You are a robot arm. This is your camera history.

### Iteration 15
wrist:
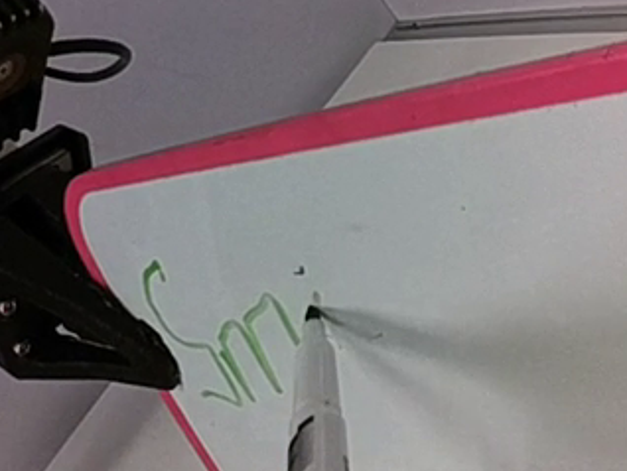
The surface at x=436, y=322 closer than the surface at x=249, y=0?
yes
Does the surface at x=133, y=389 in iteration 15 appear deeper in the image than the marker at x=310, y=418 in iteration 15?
yes
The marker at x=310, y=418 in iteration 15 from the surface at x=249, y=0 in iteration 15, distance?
That's roughly 64.9 cm.

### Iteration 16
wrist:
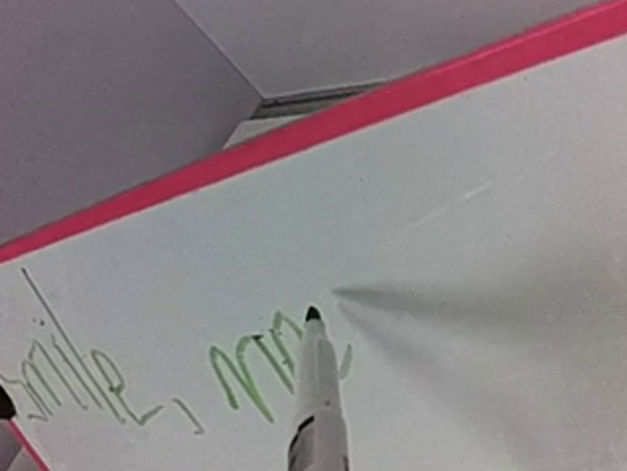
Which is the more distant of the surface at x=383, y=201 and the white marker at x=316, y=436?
The surface at x=383, y=201 is the farther one.
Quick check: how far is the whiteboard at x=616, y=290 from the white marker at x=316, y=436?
~6.3 cm
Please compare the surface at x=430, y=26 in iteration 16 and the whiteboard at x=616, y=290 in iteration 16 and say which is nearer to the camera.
The whiteboard at x=616, y=290 in iteration 16 is the nearer one.

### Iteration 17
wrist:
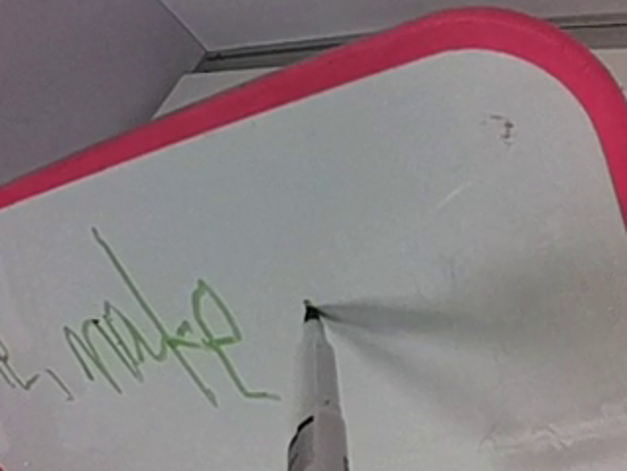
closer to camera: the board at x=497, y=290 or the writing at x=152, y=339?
The board is nearer the lens.

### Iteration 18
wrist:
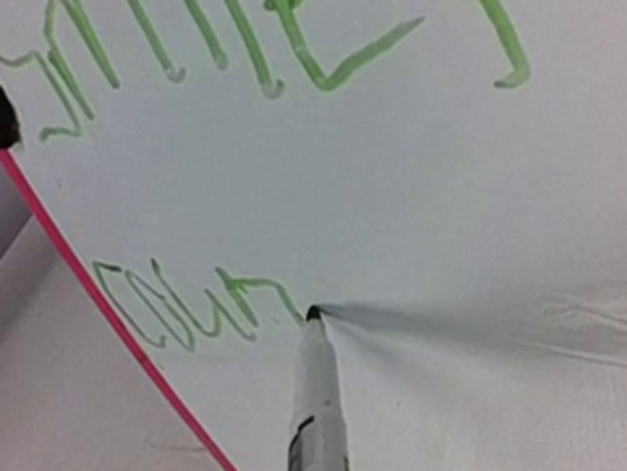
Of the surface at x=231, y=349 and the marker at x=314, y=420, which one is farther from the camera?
The surface at x=231, y=349, by depth.
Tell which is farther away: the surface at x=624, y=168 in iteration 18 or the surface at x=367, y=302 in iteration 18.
I think the surface at x=367, y=302 in iteration 18.

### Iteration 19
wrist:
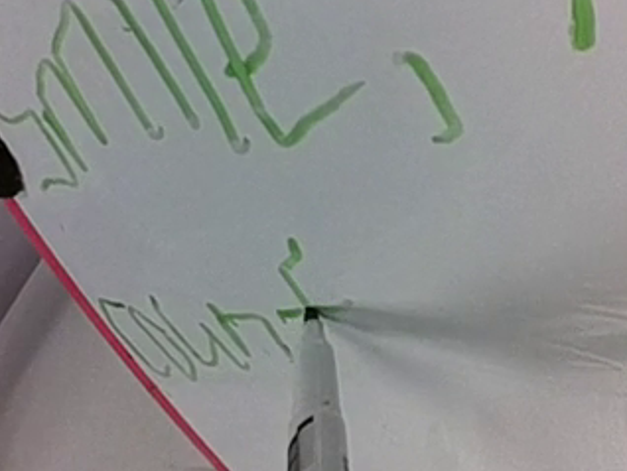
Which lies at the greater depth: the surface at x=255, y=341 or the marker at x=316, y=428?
It's the surface at x=255, y=341.
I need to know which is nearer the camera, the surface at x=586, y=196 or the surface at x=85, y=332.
The surface at x=586, y=196, it seems.
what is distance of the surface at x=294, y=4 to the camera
That's 9.9 cm.
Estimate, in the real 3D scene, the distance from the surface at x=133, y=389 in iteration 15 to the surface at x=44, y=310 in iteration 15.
About 42.6 cm.
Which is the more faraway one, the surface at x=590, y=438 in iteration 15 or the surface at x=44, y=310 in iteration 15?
Farther: the surface at x=44, y=310 in iteration 15
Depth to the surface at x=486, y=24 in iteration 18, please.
That's 8.9 cm.
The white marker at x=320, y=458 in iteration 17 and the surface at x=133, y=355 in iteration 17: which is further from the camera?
I think the surface at x=133, y=355 in iteration 17.
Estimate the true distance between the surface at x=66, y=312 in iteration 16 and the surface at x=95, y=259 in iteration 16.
~3.8 cm
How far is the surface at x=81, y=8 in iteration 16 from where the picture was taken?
The camera is 75.1 cm from the surface at x=81, y=8 in iteration 16.
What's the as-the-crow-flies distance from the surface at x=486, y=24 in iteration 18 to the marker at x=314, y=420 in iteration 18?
About 7.2 cm, straight-line.
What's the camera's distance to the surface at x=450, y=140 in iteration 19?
I'd say 10.2 cm.
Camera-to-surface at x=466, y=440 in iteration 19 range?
About 15.7 cm.
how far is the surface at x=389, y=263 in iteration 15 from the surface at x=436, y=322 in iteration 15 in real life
Just about 1.5 cm.
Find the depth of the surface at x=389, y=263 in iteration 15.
Estimated at 12.6 cm.
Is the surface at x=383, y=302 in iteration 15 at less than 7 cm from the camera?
no
